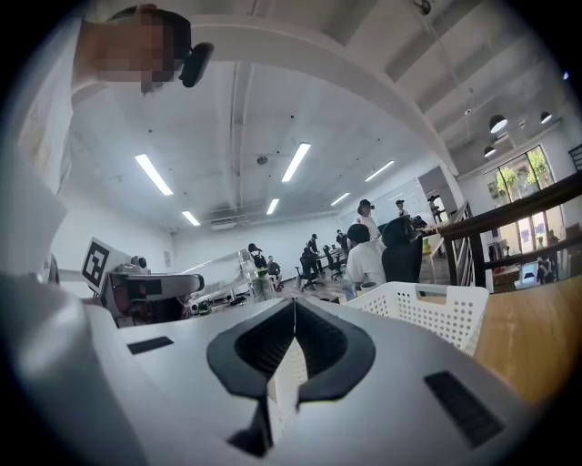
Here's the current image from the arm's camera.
* **the surface at column 217, row 163 vs the surface at column 207, row 312 closest:** the surface at column 217, row 163
* **camera-to-surface at column 364, row 187 distance:** 17.5 ft
* **the surface at column 201, row 201 depth from viewpoint:** 12.5 ft
* **depth of the surface at column 390, row 233:** 2.6 ft
* **farther item, the surface at column 195, row 233 vs the surface at column 241, row 180:** the surface at column 195, row 233
* **distance from the surface at column 207, row 312 to the surface at column 201, row 201:** 11.1 ft
